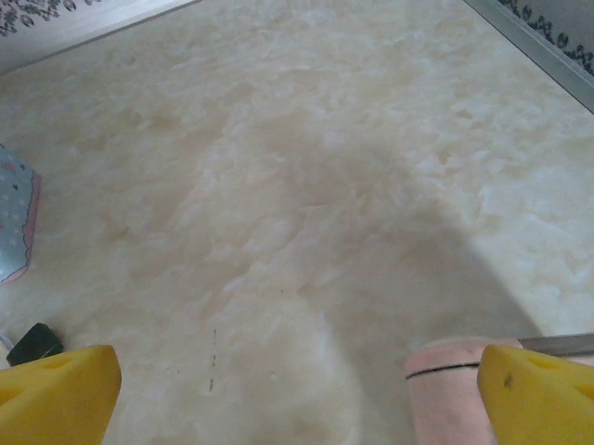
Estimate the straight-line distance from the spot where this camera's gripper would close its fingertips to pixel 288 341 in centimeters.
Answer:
14.5

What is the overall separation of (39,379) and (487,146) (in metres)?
0.300

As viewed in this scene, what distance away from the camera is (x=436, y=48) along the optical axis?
0.348 meters

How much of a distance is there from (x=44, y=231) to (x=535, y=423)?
378 millimetres

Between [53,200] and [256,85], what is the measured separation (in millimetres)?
227

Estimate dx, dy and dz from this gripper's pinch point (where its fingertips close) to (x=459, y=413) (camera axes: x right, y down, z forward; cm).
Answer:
(6.8, 4.4, 5.9)

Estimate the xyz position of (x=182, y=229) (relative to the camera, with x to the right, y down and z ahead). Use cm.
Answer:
(-9.3, 0.2, 29.7)

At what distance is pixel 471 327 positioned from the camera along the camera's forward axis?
0.215 m

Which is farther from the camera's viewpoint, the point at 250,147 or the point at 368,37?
the point at 368,37

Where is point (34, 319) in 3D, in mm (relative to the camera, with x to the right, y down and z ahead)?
(-204, 72, 281)

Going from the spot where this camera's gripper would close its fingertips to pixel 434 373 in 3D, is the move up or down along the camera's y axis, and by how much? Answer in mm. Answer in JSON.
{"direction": "down", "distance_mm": 32}

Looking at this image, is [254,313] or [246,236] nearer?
[254,313]

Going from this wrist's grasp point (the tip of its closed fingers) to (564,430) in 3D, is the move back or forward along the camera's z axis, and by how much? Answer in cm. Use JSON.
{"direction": "back", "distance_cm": 2.7}

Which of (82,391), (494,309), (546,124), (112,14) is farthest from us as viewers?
(112,14)

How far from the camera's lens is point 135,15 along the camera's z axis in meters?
0.496

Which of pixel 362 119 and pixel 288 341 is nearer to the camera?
pixel 288 341

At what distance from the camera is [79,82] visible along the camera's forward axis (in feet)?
1.461

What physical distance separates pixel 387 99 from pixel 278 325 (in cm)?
21.9

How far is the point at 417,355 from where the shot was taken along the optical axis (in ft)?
0.616

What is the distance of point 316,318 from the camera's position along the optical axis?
0.237m

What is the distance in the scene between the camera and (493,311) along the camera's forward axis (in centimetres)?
21.7

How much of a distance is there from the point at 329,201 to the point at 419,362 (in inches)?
5.47

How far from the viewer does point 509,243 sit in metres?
0.236

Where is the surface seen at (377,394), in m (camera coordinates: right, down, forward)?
(0.046, 0.096, 0.207)

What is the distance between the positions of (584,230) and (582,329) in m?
0.067

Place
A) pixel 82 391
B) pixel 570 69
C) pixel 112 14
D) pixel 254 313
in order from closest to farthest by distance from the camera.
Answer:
pixel 82 391
pixel 254 313
pixel 570 69
pixel 112 14

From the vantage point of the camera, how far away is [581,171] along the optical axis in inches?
9.91
